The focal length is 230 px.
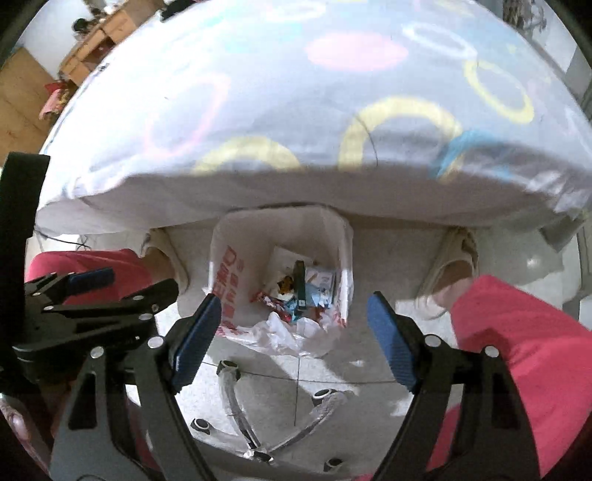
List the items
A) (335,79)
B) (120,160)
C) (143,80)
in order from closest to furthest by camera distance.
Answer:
(335,79) < (120,160) < (143,80)

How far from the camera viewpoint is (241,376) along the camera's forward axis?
525 millimetres

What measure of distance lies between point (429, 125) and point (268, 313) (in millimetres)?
457

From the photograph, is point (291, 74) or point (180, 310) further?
point (180, 310)

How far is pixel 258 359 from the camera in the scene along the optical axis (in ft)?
1.75

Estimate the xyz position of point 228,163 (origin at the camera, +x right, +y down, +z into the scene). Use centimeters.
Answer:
(-5.9, -6.4, 18.3)

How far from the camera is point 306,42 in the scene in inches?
7.80

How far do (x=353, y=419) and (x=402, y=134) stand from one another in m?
0.63

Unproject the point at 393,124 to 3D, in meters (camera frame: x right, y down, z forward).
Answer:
(0.075, -0.087, 0.149)

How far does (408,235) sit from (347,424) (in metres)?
0.53

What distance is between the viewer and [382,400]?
0.45 m

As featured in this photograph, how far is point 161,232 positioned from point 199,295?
229mm

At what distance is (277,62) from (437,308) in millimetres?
575

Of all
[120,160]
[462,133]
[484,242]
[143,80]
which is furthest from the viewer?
[484,242]

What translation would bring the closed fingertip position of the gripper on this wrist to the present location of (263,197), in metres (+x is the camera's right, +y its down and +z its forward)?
(-0.033, -0.077, 0.093)

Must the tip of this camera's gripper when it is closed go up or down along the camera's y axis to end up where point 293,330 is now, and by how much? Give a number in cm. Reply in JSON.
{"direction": "down", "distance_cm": 11.1}

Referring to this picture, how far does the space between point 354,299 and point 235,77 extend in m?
0.51

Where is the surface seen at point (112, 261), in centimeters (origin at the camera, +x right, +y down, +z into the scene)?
(-36.4, 4.5, 34.1)

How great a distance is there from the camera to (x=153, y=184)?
0.681 feet

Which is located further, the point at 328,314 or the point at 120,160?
the point at 328,314

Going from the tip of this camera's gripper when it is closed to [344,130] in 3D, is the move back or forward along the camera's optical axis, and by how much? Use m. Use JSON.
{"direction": "forward", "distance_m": 0.029}

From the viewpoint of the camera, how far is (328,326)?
1.102ft

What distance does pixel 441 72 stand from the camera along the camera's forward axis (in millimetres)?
154

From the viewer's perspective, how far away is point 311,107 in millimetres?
163

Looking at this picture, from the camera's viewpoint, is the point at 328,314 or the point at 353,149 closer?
the point at 353,149

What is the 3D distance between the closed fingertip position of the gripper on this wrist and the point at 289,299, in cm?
38.5

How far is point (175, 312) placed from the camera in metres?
0.61
